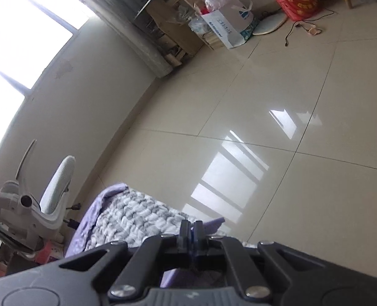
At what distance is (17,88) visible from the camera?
174.6 centimetres

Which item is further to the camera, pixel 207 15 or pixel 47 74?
pixel 47 74

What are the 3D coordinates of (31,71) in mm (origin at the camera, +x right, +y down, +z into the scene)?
(-1568, -853, 1796)

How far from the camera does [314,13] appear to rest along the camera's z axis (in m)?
0.98

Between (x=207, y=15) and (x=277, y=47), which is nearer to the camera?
(x=277, y=47)

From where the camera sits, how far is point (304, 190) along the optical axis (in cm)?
56.2

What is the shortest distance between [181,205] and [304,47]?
93.0cm

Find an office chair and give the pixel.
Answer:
[19, 206]

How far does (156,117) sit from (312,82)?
1.30 meters

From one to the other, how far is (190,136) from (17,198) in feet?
2.97

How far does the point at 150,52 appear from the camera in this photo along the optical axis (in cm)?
206.7

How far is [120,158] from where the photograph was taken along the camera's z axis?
1.96 meters

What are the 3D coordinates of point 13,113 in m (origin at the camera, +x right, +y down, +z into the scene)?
(-1.728, -0.434, 1.772)

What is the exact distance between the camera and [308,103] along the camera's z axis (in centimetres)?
72.1

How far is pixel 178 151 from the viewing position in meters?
1.23

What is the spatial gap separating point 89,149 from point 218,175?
66.38 inches

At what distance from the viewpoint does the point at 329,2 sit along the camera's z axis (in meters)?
0.95

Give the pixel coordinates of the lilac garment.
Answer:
(214, 222)

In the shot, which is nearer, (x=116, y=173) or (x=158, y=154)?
(x=158, y=154)
